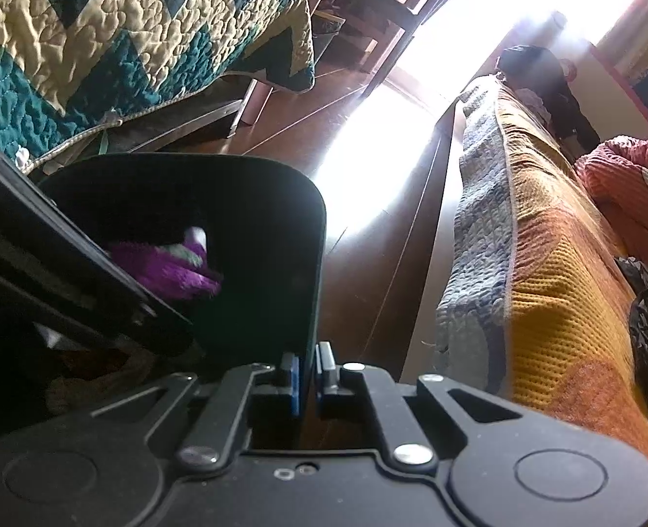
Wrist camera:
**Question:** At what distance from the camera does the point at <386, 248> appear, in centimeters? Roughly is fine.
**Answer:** about 81 cm

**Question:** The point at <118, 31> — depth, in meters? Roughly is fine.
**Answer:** about 0.26 m

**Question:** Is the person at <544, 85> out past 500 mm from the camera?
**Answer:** yes

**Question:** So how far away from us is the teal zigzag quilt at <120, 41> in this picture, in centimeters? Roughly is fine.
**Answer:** about 27 cm

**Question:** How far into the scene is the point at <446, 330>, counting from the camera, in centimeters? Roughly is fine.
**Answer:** about 32 cm

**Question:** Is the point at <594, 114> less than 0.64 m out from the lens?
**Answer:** no

